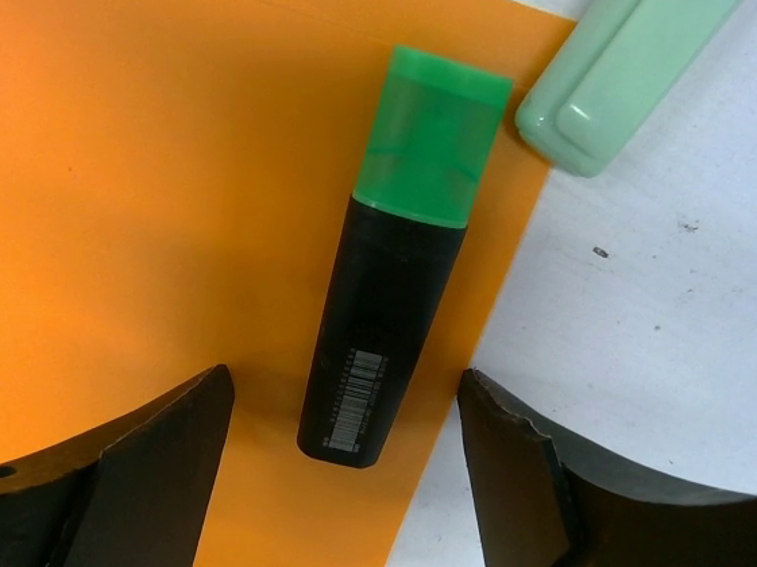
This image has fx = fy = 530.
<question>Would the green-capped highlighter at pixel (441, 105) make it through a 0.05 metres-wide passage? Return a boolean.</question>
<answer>true</answer>
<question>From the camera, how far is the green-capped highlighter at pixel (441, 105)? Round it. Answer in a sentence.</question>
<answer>In camera coordinates, the green-capped highlighter at pixel (441, 105) has a depth of 11 centimetres.</answer>
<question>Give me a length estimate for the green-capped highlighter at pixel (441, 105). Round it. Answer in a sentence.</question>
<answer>The physical length of the green-capped highlighter at pixel (441, 105) comes to roughly 10 centimetres.</answer>
